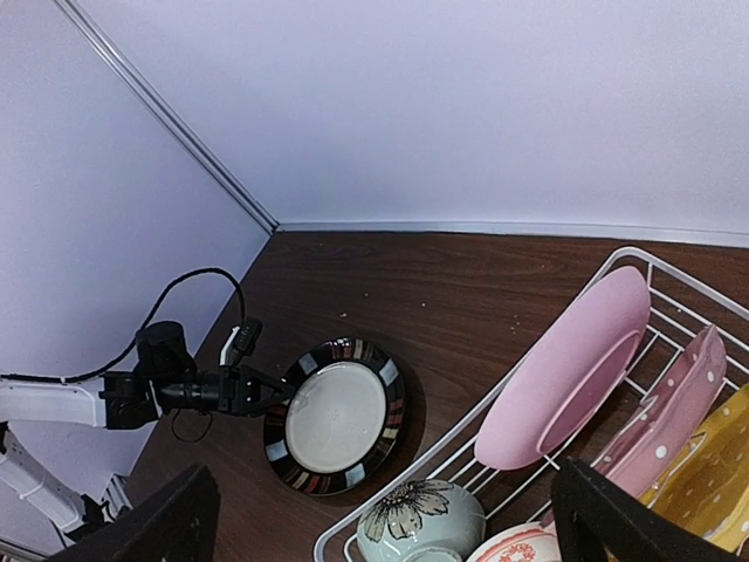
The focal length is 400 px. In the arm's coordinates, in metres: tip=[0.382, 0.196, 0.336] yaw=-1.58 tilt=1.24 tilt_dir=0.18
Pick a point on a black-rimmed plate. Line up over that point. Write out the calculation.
Black-rimmed plate: at (329, 436)
Where the gripper would land: (533, 541)
Error right in the image ≈ -0.250 m
Error up in the image ≈ 0.171 m
Image right, in the arm's axes = (cos(yaw), sin(yaw)) = (cos(-1.58), sin(-1.58)) = (-0.009, -1.000)
Image up, in the arm's axes = (-sin(yaw), cos(yaw)) = (1.000, -0.009)
Move = error right * image right + error up * image up = -0.250 * (-0.009, -1.000) + 0.171 * (1.000, -0.009) = (0.173, 0.248) m
New position = tip + move = (0.382, 0.196) + (0.173, 0.248) = (0.555, 0.444) m
Distance to move = sqrt(0.173^2 + 0.248^2) = 0.302 m
Lined up to begin with (within 0.02 m)? 0.302 >= 0.02, so no
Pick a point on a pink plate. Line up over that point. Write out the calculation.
Pink plate: at (574, 368)
Where the gripper would land: (533, 541)
Error right in the image ≈ 0.057 m
Error up in the image ≈ 0.089 m
Image right, in the arm's axes = (cos(yaw), sin(yaw)) = (cos(-1.58), sin(-1.58)) = (-0.009, -1.000)
Image up, in the arm's axes = (-sin(yaw), cos(yaw)) = (1.000, -0.009)
Move = error right * image right + error up * image up = 0.057 * (-0.009, -1.000) + 0.089 * (1.000, -0.009) = (0.088, -0.058) m
New position = tip + move = (0.382, 0.196) + (0.088, -0.058) = (0.470, 0.138) m
Distance to move = sqrt(0.088^2 + (-0.058)^2) = 0.105 m
Lined up to begin with (within 0.02 m)? 0.105 >= 0.02, so no
